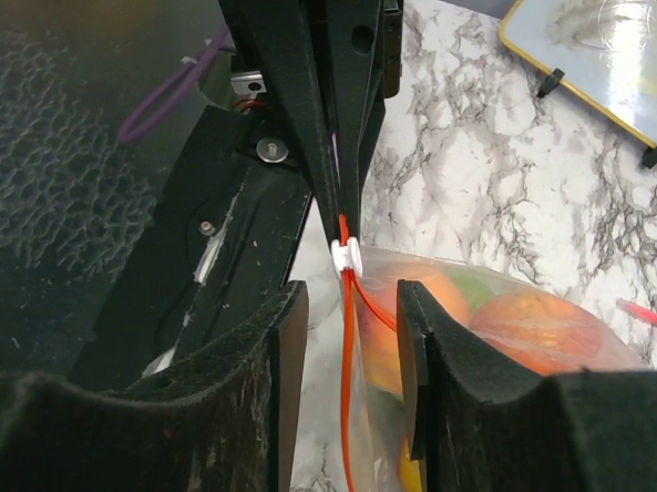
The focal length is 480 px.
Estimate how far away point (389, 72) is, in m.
0.21
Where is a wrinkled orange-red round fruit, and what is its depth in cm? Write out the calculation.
Pixel: (533, 325)
Opposite edges: (486, 303), (593, 357)
Span in pixels = sqrt((593 - 486)^2 + (357 - 303)^2) = 120 px
Real span: about 5.5 cm
Distance from the camera = focal length * real span / span in pixels = 480 * 5.5 / 120 = 22.0 cm
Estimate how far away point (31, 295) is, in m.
0.35
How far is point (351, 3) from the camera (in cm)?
15.8
